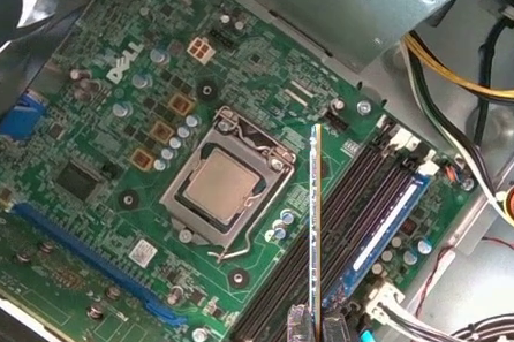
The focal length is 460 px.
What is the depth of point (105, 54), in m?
0.254
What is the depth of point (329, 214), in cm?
25.1
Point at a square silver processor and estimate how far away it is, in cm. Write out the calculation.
Pixel: (239, 168)
Opposite edges: (194, 234), (262, 131)
Span in the image = sqrt((262 - 194)^2 + (234 - 131)^2) = 123 px
True span: about 6.8 cm
Depth = focal length * true span / span in the image = 460 * 6.8 / 123 = 25.4 cm
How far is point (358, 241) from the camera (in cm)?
24.8
